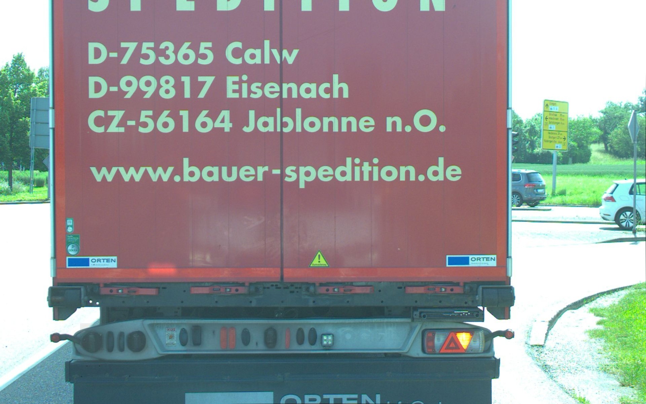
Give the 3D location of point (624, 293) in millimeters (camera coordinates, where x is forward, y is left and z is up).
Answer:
(15813, -4165, -1299)

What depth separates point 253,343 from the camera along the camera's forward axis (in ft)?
21.4

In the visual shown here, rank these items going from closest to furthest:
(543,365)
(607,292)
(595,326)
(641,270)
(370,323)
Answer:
(370,323) < (543,365) < (595,326) < (607,292) < (641,270)

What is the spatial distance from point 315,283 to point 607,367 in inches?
174

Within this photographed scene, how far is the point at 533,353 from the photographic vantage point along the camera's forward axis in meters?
10.1

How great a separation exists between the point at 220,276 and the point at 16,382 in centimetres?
293

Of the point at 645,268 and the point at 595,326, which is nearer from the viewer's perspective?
the point at 595,326

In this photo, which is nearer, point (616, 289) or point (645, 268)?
point (616, 289)

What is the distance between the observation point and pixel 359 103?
21.0ft

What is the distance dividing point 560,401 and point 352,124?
2.89 m

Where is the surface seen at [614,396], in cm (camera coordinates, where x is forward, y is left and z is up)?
(864, -220, -148)

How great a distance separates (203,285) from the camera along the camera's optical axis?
6.29m

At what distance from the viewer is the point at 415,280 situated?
6.33 metres

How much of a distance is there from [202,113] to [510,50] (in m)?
1.73

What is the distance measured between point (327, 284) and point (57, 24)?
200 centimetres

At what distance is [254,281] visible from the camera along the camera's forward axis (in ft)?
20.6

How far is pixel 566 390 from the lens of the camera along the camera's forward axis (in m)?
8.48

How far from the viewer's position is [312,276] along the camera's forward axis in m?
6.30

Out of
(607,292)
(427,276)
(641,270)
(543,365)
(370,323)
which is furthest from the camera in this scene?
(641,270)

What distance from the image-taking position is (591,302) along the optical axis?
1390 centimetres

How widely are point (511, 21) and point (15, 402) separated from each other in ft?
13.5

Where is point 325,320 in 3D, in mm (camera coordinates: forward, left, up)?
(8618, -32, -905)

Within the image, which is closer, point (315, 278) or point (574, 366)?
point (315, 278)
